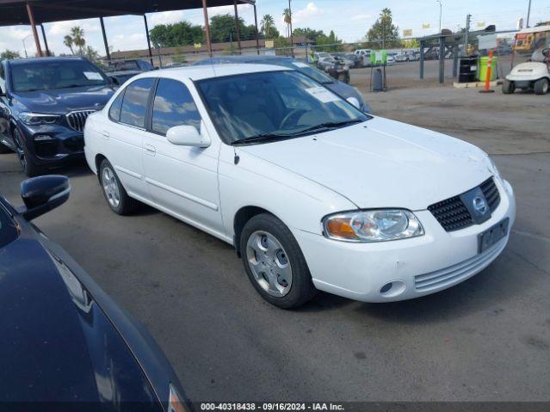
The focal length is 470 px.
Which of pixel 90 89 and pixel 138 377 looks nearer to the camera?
pixel 138 377

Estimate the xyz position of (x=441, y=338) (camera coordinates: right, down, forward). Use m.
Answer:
(1.04, 0.83, 2.97)

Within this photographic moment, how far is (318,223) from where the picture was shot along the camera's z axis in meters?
2.86

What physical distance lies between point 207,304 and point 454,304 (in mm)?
1775

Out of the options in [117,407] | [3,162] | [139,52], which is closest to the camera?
[117,407]

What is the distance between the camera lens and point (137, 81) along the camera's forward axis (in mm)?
4995

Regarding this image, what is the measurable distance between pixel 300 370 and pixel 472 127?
28.5 feet

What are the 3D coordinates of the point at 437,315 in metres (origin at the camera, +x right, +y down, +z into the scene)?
(1.10, 0.74, 3.20)

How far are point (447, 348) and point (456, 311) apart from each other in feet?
1.42

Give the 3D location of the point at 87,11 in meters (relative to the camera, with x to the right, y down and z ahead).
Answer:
(-10.10, -10.47, 25.53)

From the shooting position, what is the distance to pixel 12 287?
1.94 metres

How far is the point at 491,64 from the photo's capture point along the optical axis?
1808 centimetres

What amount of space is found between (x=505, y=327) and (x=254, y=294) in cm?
174

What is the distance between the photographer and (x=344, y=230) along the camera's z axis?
9.22 feet

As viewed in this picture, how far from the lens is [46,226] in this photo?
539cm

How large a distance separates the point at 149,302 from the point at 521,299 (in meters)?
2.71

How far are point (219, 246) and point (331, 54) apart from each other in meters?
41.4

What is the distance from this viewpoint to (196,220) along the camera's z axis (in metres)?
4.13

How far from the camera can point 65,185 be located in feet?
9.80

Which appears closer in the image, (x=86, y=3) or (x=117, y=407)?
(x=117, y=407)

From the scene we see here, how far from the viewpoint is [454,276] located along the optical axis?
2981 mm

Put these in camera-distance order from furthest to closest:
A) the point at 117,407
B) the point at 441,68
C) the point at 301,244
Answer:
the point at 441,68 → the point at 301,244 → the point at 117,407
